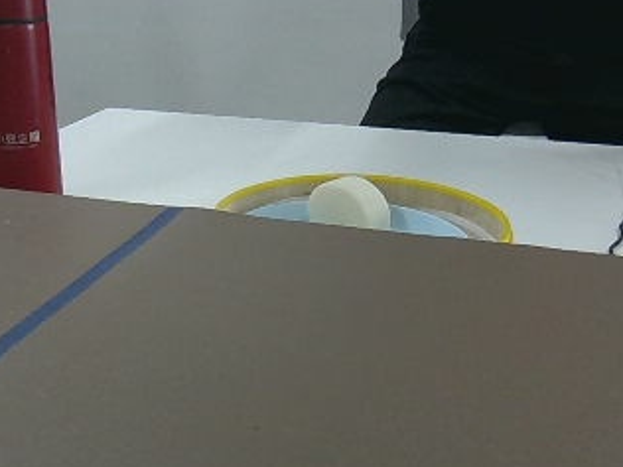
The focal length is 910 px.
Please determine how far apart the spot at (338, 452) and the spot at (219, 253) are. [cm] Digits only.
19.6

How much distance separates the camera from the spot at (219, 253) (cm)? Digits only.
49.2

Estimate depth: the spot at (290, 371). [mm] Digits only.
371

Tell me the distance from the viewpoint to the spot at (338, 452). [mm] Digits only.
317

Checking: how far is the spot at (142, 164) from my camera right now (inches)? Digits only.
40.6

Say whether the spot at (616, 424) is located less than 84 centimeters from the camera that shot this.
Yes

